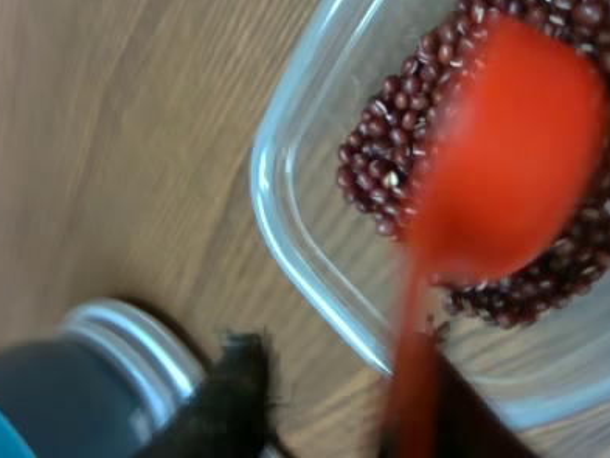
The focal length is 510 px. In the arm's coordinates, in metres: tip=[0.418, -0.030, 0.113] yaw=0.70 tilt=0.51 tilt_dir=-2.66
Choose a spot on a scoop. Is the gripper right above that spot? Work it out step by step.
Scoop: pixel (517, 142)
Spot straight below the gripper: (498, 180)
Gap right in the picture ~ 0.015 m
Gap up in the picture ~ 0.030 m
Picture right, in the arm's axes = (cos(yaw), sin(yaw)) = (cos(0.70), sin(0.70)) = (0.765, 0.644)
Picture up, in the arm's axes = (-sin(yaw), cos(yaw)) = (-0.644, 0.765)
Move = gap right * picture right + gap up * picture up = 0.015 * (0.765, 0.644) + 0.030 * (-0.644, 0.765) = (-0.008, 0.033) m
New position = tip + move = (0.418, -0.030) + (-0.008, 0.033) = (0.410, 0.003) m
Distance to move = sqrt((-0.008)**2 + 0.033**2) = 0.034 m
Lined up (within 0.02 m)? 0.034 >= 0.02, so no
